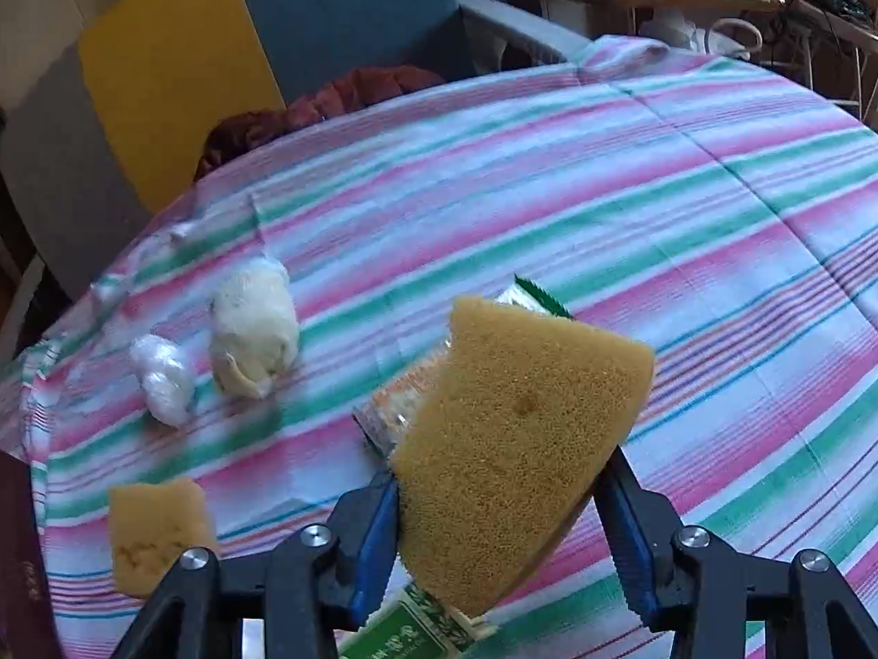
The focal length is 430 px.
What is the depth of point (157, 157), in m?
0.580
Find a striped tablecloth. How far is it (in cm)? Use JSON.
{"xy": [784, 272], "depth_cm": 20.8}
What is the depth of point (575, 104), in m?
0.324
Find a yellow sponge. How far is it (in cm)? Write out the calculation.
Position in the image: (518, 452)
Opposite edges: (411, 421), (590, 493)
Size in pixels = sqrt((590 - 411)^2 + (493 - 421)^2) = 193 px
Real size: about 4.7 cm
Depth = focal length * real size / size in pixels = 430 * 4.7 / 193 = 10.5 cm
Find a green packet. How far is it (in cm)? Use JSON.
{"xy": [402, 655], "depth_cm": 11.1}
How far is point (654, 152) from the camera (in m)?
0.278
